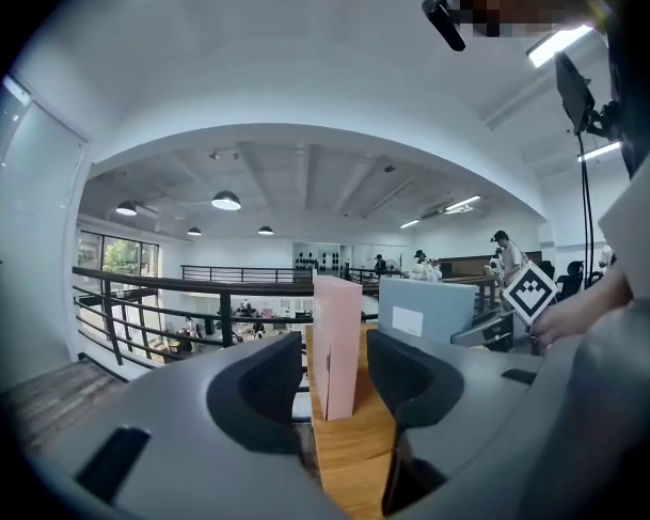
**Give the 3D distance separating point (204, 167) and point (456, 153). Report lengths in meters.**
4.85 meters

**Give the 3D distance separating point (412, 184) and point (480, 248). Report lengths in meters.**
3.11 meters

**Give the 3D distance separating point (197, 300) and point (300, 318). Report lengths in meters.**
7.78 meters

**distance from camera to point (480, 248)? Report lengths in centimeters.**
392 centimeters

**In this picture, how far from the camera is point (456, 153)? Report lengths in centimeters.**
119 centimeters

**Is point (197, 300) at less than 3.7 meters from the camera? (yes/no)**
no

